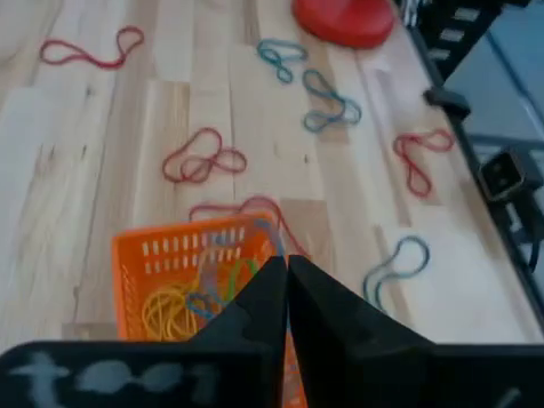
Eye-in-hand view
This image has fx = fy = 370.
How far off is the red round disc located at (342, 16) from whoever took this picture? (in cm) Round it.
51
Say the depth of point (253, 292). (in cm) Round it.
8
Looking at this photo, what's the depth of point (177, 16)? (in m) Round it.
0.47
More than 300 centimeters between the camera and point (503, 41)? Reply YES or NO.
NO
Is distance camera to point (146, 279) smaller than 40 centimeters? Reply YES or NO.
YES
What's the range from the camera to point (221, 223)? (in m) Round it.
0.26
